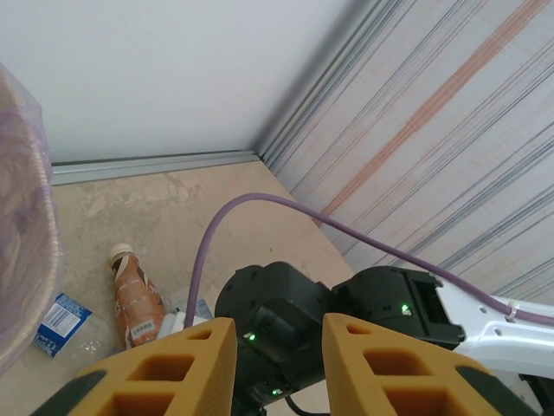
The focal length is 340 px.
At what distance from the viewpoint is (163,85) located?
0.65 m

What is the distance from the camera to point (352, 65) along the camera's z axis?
2.789 feet

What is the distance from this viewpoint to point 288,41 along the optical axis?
0.79 metres

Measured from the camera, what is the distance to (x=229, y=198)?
77.2cm

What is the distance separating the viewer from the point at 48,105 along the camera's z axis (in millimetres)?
528

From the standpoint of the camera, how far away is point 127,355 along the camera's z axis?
0.07 m

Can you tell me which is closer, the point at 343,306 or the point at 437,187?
the point at 343,306

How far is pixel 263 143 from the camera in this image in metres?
1.03

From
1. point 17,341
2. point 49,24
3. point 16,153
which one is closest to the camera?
point 17,341

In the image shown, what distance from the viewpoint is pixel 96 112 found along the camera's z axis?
1.957 ft

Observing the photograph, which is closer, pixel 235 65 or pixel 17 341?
pixel 17 341

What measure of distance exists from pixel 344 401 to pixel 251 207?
2.415 feet

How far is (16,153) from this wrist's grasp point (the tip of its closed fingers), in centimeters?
18.8

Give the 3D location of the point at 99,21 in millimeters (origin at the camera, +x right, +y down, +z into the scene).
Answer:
(-250, -264, 479)

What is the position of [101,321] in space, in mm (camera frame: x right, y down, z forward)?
(-206, 138, 401)

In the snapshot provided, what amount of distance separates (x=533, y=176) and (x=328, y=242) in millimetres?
468

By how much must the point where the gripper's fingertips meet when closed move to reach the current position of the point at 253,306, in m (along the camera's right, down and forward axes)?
(-0.015, 0.038, 0.149)

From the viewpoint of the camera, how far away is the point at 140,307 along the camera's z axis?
1.379 feet

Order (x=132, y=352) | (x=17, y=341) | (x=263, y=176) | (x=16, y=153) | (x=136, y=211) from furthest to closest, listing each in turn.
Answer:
(x=263, y=176) > (x=136, y=211) > (x=16, y=153) > (x=17, y=341) > (x=132, y=352)

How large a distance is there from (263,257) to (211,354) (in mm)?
639

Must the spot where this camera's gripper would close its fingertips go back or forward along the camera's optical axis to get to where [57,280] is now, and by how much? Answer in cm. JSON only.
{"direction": "forward", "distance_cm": 5.7}

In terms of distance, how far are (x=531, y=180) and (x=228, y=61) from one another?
2.225 ft

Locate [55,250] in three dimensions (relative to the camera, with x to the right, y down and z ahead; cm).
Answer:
(-10.2, 2.1, 15.7)

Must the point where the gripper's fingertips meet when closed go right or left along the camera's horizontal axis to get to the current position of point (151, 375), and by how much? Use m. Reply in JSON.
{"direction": "left", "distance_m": 0.027}

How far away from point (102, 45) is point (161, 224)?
301mm

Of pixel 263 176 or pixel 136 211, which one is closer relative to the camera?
pixel 136 211

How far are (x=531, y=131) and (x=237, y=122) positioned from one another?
0.67 meters
